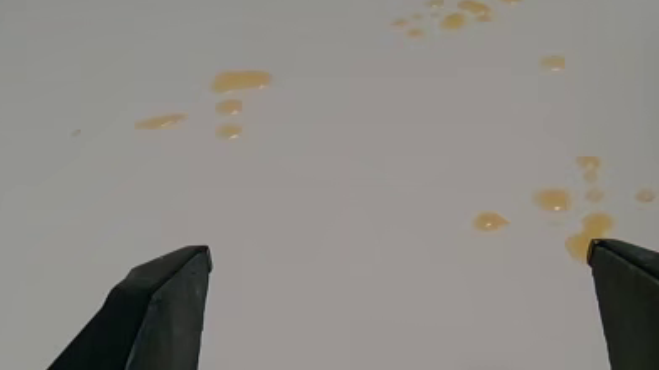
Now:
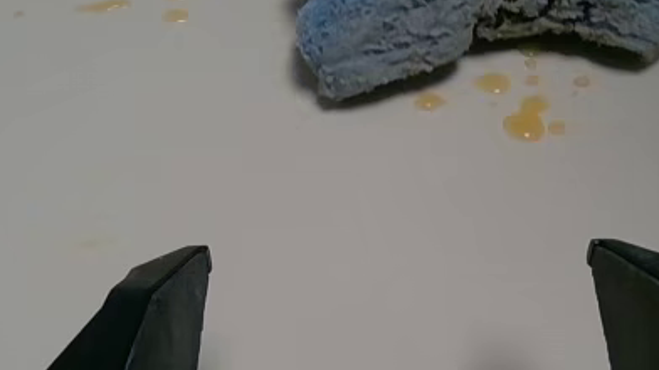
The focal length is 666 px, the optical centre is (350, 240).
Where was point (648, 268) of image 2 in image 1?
on the gripper
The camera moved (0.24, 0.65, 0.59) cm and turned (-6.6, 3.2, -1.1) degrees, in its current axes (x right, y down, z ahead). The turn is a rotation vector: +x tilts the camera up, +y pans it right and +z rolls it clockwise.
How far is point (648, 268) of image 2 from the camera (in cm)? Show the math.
Match in image 1: it moves with the camera, so can't triangulate
Estimated depth ~ 10.6 cm
